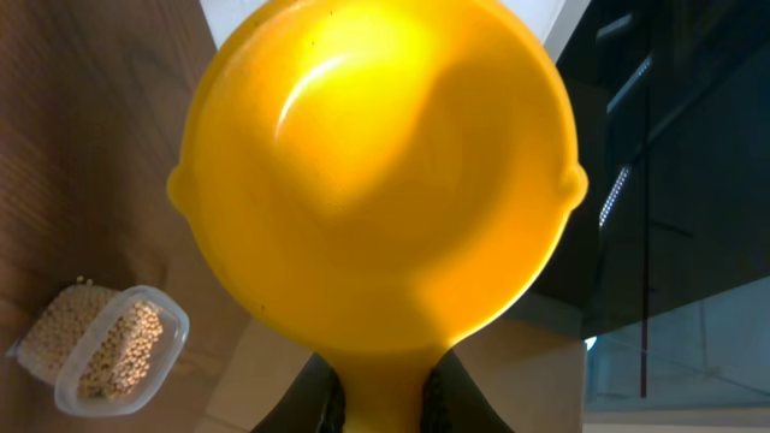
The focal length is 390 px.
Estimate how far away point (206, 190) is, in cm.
7.2
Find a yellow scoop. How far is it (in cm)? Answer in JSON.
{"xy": [378, 182], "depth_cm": 9.2}
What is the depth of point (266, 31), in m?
0.074
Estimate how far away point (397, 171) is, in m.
0.091
